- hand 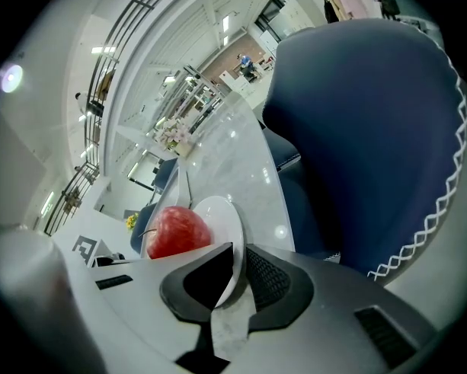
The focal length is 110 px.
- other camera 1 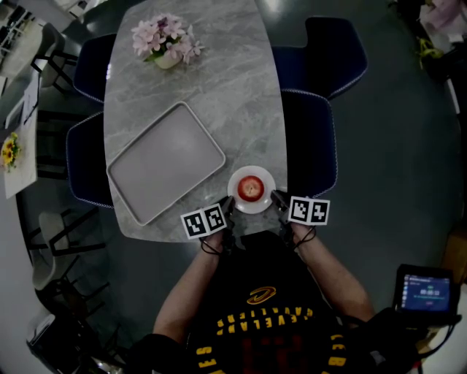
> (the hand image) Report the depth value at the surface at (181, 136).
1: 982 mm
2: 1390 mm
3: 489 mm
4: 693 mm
3: 489 mm
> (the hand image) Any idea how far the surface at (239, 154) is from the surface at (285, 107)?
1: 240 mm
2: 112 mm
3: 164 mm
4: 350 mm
3: 164 mm
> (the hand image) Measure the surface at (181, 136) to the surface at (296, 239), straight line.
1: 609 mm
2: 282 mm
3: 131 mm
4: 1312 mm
1: 609 mm
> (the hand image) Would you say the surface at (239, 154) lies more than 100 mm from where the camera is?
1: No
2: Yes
2: Yes
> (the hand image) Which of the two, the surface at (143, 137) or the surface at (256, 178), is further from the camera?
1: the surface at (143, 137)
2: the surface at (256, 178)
1: the surface at (143, 137)
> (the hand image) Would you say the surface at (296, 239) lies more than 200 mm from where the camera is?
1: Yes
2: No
1: Yes
